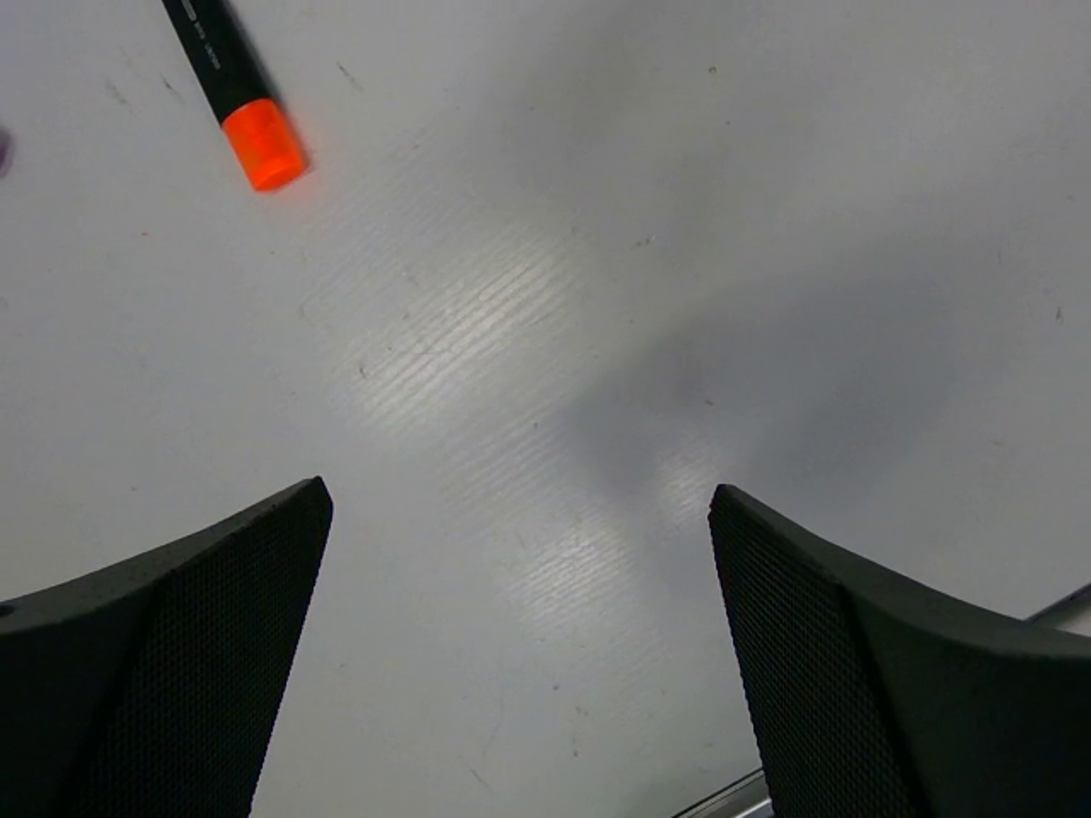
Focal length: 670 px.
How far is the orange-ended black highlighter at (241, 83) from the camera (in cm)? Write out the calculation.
Physical span ≈ 2.9 cm
Opposite edges: (209, 100), (265, 71)
Apparent span = √((265 - 209)² + (100 - 71)²) = 63 px
Distance = focal length · physical span / apparent span = 670 · 2.9 / 63 = 30.8 cm
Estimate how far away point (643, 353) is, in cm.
30.1
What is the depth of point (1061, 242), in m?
0.27
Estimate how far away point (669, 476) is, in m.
0.31
